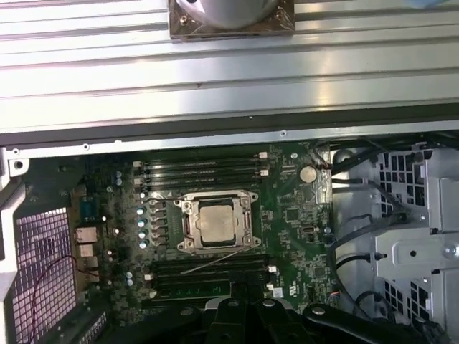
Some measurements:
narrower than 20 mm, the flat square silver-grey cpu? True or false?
false
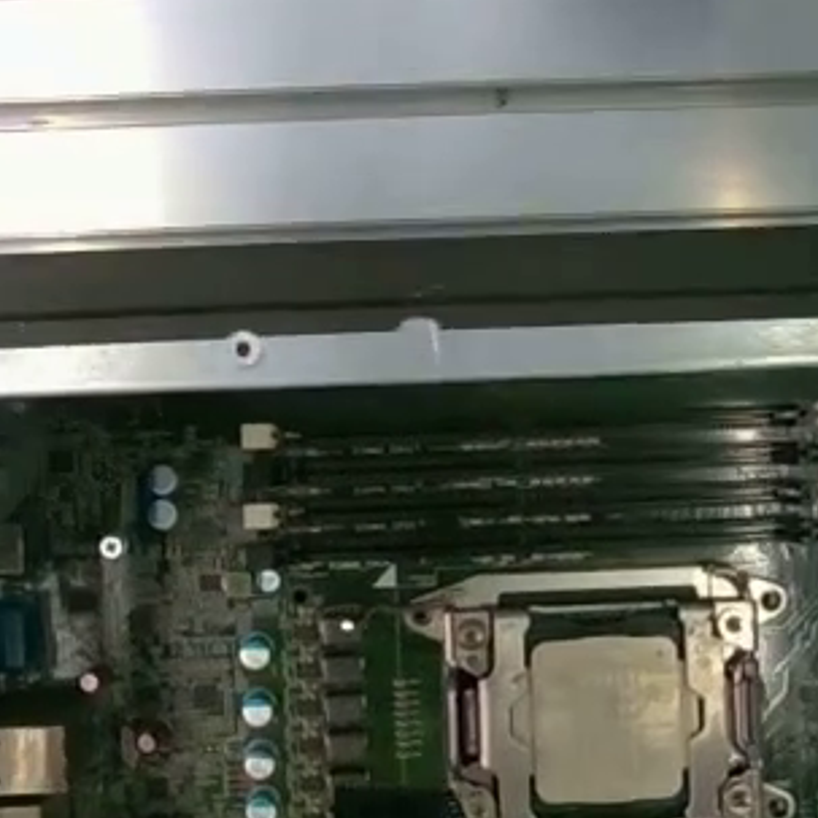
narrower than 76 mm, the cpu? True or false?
true
